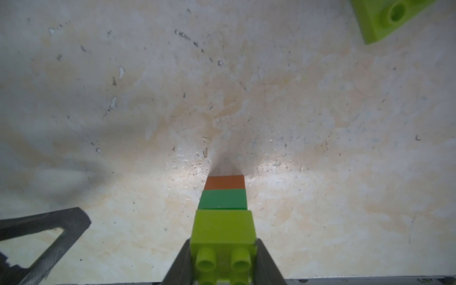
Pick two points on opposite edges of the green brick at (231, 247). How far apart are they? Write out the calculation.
Real size: about 2.9 cm
Opposite edges: (190, 247), (257, 247)
Size in the image = 257 - 190 = 67 px
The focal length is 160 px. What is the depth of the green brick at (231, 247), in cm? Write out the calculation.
Distance = focal length * real size / size in the image = 160 * 2.9 / 67 = 6.9 cm
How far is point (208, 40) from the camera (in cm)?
10.3
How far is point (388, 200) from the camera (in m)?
0.134
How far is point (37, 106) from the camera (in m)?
0.125
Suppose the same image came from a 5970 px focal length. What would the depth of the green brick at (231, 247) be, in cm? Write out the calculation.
Distance = focal length * real size / size in the image = 5970 * 2.9 / 67 = 258.4 cm
